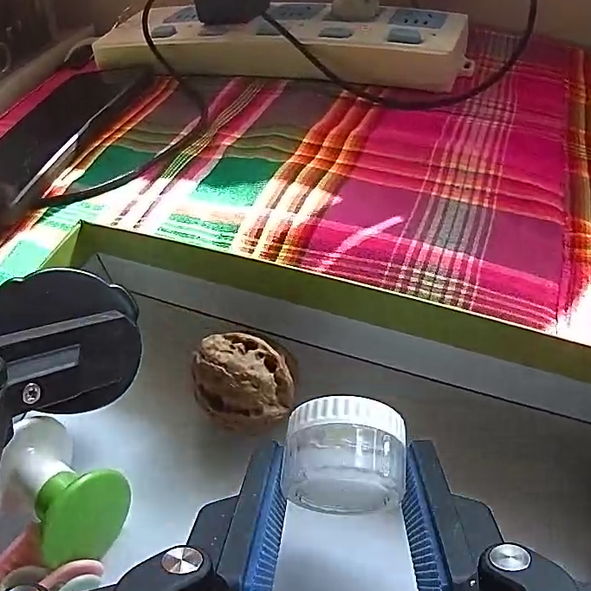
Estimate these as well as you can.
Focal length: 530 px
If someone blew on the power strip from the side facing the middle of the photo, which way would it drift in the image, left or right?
right
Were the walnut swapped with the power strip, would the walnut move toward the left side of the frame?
no
